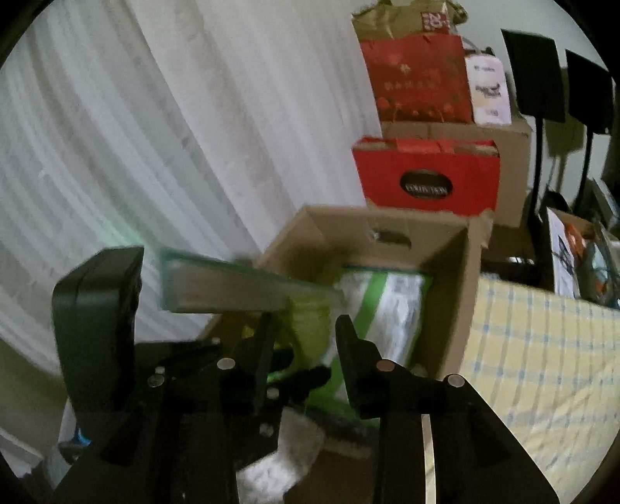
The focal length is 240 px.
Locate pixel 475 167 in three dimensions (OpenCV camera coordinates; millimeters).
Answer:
(323, -170, 344)

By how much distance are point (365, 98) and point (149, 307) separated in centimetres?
61.0

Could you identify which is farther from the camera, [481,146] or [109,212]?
[481,146]

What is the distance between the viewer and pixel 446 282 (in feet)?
0.83

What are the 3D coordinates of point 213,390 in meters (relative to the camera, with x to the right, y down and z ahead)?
(-0.029, 0.042, 0.062)

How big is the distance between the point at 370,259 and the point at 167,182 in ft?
0.95

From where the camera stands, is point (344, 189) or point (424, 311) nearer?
point (424, 311)

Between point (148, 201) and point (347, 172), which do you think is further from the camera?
point (347, 172)

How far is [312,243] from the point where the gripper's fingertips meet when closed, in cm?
20.3

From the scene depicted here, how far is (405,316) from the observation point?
8.94 inches

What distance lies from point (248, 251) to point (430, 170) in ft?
1.23

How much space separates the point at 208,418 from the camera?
0.05 metres

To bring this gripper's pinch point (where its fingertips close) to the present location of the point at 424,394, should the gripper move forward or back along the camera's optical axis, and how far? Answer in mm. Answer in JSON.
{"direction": "back", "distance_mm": 68}

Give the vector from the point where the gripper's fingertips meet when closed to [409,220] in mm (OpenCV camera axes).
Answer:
(112, -76, 108)

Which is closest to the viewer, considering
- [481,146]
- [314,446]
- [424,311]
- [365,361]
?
[365,361]

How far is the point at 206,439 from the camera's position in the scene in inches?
1.67

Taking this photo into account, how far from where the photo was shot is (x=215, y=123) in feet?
0.71

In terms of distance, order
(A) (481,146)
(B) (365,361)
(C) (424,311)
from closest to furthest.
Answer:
(B) (365,361) < (C) (424,311) < (A) (481,146)

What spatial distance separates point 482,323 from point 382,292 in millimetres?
129

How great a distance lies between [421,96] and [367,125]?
150 millimetres

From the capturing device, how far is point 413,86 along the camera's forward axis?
36.9 cm

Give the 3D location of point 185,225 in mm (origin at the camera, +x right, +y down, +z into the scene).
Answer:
(-165, -44, 301)

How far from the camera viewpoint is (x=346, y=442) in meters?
0.17

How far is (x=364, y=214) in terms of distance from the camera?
27.0 centimetres

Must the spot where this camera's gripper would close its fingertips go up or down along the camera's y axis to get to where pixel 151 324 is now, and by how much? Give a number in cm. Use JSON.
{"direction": "down", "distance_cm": 8.8}

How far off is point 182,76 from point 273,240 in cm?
22.7

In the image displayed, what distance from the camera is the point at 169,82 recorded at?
16.4 cm
